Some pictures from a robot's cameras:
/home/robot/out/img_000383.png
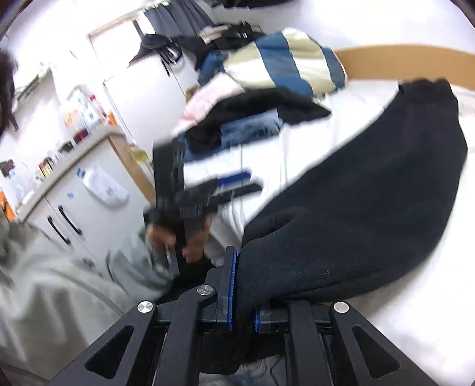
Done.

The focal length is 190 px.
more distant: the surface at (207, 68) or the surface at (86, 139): The surface at (207, 68).
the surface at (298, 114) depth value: 588 mm.
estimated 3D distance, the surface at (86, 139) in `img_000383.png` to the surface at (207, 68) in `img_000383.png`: 744 mm.
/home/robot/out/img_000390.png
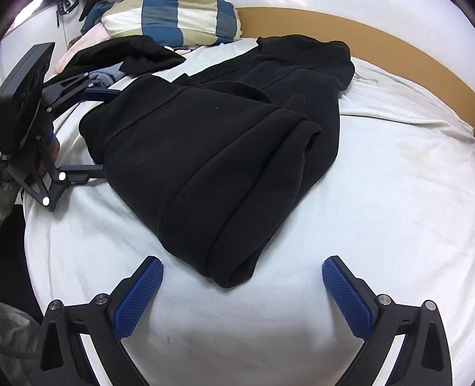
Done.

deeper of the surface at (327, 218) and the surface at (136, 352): The surface at (327, 218).
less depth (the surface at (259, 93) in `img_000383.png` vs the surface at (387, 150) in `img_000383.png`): The surface at (387, 150) in `img_000383.png`.
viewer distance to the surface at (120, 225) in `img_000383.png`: 567 mm.
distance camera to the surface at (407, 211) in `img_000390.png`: 130 mm.
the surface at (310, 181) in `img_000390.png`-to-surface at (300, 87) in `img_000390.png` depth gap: 91 mm.
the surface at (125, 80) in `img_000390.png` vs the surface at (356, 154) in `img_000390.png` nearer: The surface at (356, 154) in `img_000390.png`.
